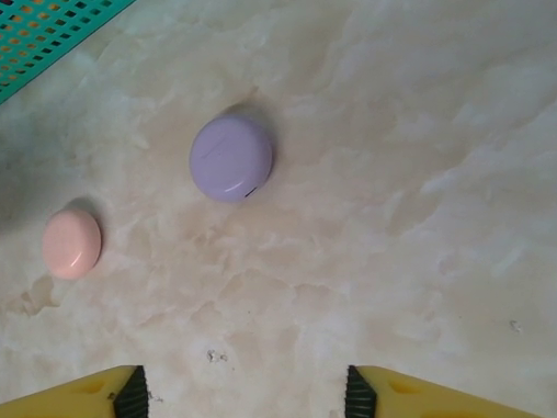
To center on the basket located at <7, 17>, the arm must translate left.
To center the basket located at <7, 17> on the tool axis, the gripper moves 5.9 in left and 2.9 in up.
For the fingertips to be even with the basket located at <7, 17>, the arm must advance 9.1 in.
